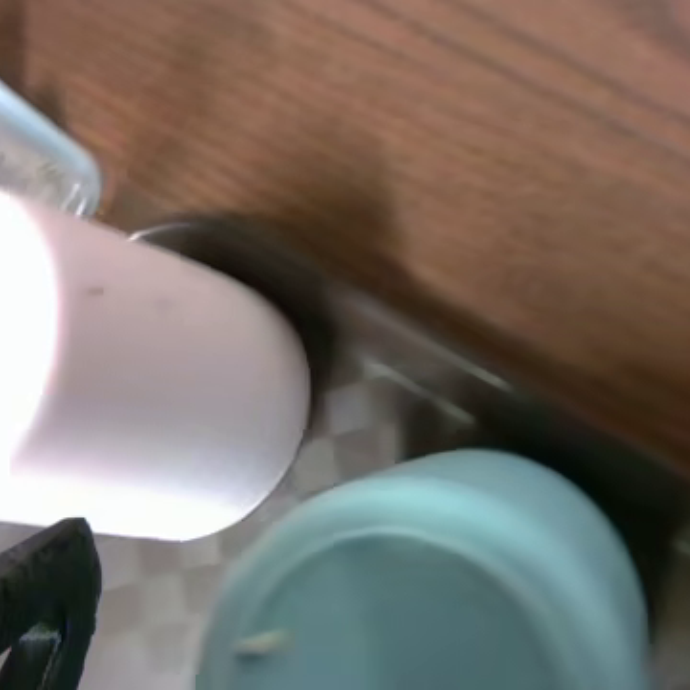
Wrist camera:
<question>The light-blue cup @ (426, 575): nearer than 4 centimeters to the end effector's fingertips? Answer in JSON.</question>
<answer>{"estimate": true}</answer>
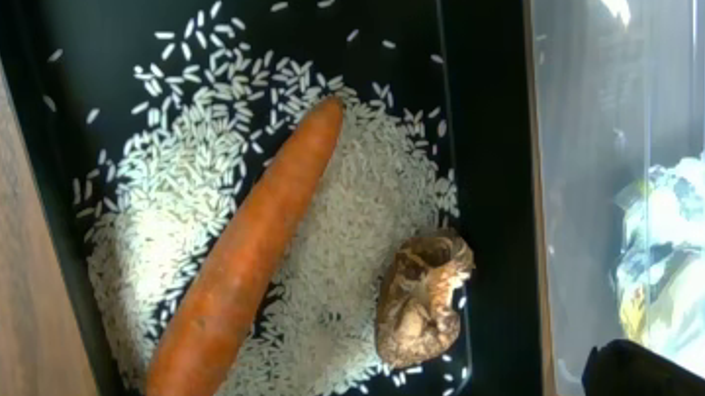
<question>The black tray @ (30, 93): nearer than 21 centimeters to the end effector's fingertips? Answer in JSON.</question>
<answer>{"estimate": true}</answer>
